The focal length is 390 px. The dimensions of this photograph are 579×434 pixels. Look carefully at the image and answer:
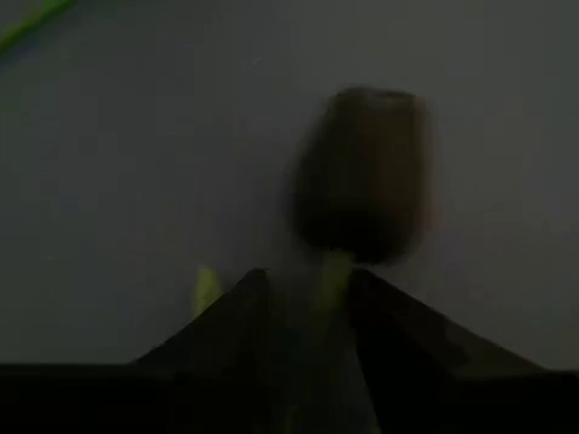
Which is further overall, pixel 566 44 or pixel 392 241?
pixel 566 44

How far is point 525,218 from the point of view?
113mm

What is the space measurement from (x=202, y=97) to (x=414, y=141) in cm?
6.7

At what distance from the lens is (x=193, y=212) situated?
113 mm

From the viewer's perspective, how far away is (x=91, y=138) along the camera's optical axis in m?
0.121

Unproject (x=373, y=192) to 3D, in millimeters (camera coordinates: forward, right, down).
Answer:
(96, 20, -6)

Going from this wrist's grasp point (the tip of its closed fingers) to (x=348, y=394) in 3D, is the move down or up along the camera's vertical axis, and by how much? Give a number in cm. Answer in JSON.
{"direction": "down", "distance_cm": 2.5}

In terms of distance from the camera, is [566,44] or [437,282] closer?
[437,282]

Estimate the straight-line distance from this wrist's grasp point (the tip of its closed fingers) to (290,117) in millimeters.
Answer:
52

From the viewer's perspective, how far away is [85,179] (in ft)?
0.382

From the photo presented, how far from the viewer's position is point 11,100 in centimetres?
12.5

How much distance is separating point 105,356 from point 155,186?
49mm

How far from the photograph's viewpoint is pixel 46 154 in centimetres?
11.9

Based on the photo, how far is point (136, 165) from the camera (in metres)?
0.118

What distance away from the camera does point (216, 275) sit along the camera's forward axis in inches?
4.24

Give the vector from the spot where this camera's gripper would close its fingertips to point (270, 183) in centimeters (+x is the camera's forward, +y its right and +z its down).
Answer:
(0.6, -1.2, -2.9)

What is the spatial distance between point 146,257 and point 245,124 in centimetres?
5.0

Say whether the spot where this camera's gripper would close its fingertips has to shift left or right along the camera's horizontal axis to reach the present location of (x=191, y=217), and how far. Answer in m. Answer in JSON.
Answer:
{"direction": "left", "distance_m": 0.035}

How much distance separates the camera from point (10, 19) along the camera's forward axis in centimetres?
13.5

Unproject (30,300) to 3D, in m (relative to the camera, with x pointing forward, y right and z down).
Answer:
(0.106, -0.072, 0.023)

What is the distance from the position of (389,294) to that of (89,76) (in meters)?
0.116

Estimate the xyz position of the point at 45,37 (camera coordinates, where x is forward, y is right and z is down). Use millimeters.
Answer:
(132, -85, -62)

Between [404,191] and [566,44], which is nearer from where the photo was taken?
[404,191]

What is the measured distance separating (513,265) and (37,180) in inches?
5.52
